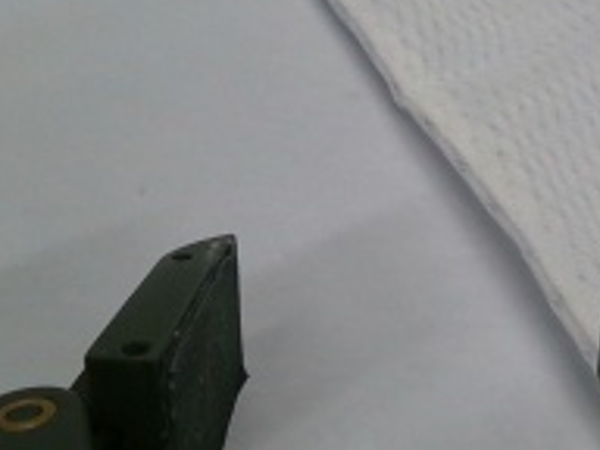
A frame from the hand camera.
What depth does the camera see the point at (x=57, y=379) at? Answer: approximately 12.2 centimetres
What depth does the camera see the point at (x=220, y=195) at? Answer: approximately 14.5 centimetres
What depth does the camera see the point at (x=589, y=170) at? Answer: approximately 17.2 centimetres
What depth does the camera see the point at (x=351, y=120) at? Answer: approximately 16.2 centimetres
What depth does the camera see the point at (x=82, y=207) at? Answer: approximately 13.7 centimetres
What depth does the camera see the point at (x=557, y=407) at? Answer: approximately 13.9 centimetres
